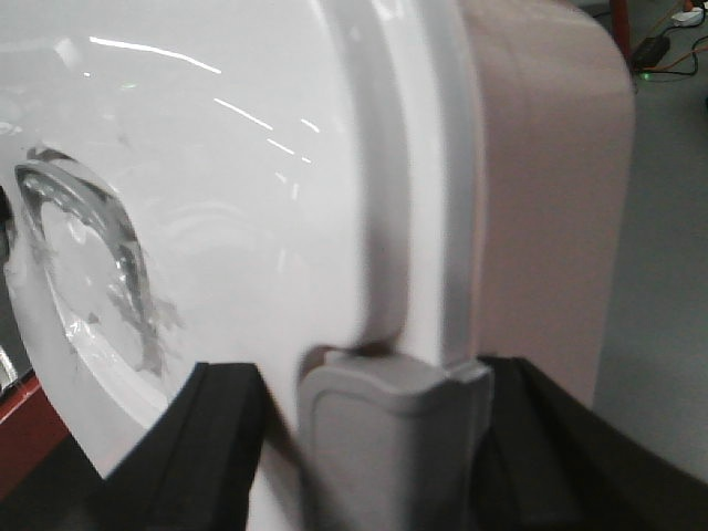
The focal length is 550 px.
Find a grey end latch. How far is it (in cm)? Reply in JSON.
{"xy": [394, 425], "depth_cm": 8.5}
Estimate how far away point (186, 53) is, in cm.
10.9
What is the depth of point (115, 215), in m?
0.16
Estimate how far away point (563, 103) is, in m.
0.12
